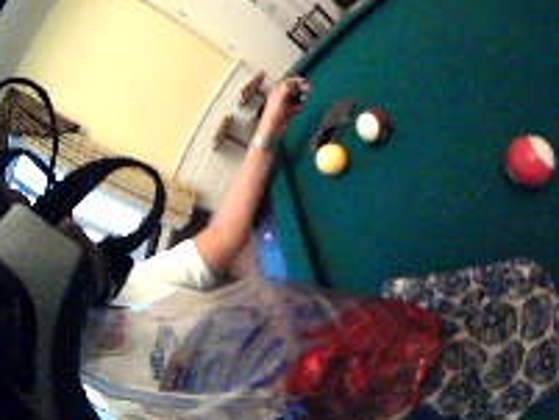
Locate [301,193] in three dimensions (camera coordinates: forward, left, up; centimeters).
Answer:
(50.0, -4.9, 3.7)

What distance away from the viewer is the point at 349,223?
368mm

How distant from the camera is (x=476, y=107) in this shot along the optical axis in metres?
0.216

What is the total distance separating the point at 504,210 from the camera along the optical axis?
0.167 meters

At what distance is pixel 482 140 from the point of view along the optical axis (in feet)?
0.669

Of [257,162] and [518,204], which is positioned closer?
[518,204]

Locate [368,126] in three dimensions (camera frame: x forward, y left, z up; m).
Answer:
(0.328, -0.141, 0.132)

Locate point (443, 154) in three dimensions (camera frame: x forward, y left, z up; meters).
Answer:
(0.253, -0.227, 0.071)

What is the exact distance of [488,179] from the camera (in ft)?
0.627

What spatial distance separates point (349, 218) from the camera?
371 millimetres

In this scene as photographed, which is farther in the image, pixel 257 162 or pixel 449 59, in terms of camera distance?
pixel 257 162

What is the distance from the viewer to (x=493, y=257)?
0.167 metres

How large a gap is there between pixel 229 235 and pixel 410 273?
1.256ft

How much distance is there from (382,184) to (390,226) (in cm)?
7.3

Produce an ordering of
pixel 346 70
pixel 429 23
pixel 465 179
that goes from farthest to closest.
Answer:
pixel 346 70 > pixel 429 23 > pixel 465 179

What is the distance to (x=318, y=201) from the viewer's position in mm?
446

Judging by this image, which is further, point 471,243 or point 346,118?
point 346,118

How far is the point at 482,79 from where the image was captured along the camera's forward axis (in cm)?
20.9

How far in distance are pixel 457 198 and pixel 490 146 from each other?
0.086 m

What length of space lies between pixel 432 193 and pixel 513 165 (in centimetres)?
12.0

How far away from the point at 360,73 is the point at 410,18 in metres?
0.229

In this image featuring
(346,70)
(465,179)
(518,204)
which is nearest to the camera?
(518,204)

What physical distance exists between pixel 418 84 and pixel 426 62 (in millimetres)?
64
